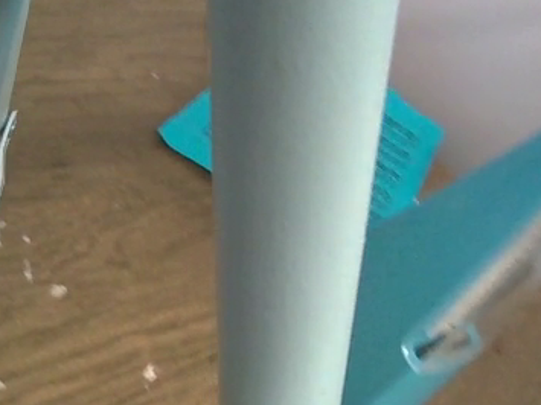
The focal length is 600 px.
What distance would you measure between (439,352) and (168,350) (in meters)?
0.157

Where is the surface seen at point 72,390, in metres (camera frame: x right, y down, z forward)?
(-0.097, 0.092, 0.283)

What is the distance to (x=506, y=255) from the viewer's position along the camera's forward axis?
30.2 cm

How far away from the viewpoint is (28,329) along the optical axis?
0.294m

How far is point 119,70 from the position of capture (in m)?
0.484

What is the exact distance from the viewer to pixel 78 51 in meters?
0.473

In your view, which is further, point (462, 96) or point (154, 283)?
point (462, 96)

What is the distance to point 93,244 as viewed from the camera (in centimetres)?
35.2

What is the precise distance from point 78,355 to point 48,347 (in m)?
0.016

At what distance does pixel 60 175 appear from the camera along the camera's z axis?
0.376 metres

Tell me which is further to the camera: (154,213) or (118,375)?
(154,213)

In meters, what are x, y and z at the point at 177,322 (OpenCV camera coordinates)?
(-0.055, 0.070, 0.345)

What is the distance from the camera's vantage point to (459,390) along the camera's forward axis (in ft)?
1.421

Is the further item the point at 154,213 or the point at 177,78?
the point at 177,78

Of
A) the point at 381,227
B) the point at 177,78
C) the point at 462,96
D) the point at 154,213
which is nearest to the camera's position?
the point at 381,227

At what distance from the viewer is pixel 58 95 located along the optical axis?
426mm

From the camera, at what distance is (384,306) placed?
0.338 metres

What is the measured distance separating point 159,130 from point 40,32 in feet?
0.390

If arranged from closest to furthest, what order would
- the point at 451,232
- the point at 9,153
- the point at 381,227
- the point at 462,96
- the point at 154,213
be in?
the point at 451,232 < the point at 381,227 < the point at 9,153 < the point at 154,213 < the point at 462,96

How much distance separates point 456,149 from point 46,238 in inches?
20.62

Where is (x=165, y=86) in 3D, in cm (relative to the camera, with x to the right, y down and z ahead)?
(-8.7, -9.5, 50.2)

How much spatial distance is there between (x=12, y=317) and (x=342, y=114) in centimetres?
29.1

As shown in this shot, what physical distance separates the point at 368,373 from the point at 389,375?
14 millimetres
